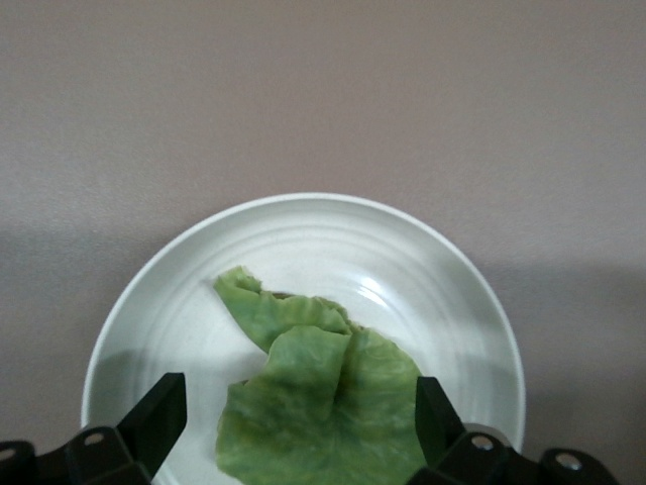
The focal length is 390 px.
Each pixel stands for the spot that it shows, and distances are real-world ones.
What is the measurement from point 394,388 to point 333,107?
0.468 feet

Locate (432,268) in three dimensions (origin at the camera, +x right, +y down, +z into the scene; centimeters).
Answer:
(5.2, 1.0, 19.1)

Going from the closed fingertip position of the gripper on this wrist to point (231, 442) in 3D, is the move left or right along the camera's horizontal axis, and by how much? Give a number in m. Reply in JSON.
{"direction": "left", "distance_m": 0.034}

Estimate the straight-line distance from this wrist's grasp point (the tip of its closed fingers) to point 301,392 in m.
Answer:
0.014

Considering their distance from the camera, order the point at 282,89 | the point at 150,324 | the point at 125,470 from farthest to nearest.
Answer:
the point at 282,89
the point at 150,324
the point at 125,470

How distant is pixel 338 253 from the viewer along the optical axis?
19.1 cm

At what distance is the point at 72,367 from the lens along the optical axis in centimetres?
18.9

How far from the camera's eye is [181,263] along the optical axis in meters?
0.174

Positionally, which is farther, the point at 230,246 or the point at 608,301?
the point at 608,301

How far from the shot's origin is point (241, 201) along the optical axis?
0.197 m

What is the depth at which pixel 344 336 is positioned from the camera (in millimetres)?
176

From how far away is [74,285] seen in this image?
7.44 inches

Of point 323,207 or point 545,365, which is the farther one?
point 545,365

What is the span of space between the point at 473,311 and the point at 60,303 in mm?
202

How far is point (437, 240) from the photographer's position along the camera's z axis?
0.186 metres

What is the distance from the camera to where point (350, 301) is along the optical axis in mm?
194

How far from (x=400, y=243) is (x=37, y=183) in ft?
0.582

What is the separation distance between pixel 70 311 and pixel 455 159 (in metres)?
0.209

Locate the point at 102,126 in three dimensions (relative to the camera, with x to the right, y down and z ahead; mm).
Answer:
(-110, -59, 190)

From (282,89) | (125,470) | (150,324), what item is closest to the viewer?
(125,470)

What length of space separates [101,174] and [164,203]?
3.3 centimetres

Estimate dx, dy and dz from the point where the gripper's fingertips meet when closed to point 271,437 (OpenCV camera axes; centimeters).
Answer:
(-1.5, 2.6, 1.7)

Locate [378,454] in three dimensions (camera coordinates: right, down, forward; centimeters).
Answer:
(2.5, 9.9, 18.6)

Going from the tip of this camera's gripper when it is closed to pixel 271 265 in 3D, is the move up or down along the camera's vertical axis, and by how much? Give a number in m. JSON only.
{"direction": "up", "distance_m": 0.053}

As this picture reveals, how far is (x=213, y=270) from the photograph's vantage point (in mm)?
182

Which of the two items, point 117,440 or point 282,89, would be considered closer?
point 117,440

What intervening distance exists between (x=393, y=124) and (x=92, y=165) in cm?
15.2
